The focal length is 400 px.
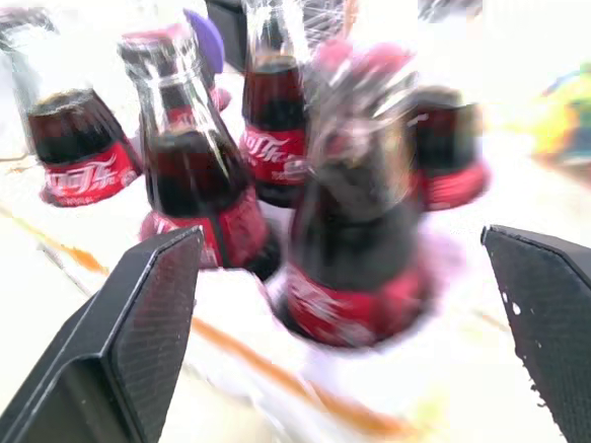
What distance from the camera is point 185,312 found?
0.088 meters

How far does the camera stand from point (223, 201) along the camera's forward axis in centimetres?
16.8

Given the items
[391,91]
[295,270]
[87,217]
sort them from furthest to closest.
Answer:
[87,217], [295,270], [391,91]

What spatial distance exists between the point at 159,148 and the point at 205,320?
6.9 cm

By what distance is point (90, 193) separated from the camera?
0.207m

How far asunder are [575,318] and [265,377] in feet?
0.329

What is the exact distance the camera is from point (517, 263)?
0.294 ft

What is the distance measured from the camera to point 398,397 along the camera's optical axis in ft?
0.384

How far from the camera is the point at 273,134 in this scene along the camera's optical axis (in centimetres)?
20.8

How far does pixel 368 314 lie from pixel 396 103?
7.1 centimetres

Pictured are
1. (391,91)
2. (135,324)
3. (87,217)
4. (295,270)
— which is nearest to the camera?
(135,324)

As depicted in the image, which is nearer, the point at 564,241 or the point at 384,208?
the point at 564,241

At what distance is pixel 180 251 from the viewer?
0.088 m

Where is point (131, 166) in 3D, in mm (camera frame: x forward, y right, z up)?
(220, -92, 31)

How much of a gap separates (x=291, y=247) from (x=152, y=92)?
3.04 inches

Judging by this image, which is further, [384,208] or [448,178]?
[448,178]

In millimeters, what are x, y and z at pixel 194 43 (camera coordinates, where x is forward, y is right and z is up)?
(144, -37, 66)

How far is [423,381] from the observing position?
121mm

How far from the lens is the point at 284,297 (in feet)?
0.580

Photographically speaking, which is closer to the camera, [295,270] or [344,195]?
[344,195]

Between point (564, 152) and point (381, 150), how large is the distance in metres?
0.298

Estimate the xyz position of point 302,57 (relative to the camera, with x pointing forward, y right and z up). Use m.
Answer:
(0.200, 0.004, 0.083)

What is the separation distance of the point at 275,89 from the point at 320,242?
9.8 centimetres
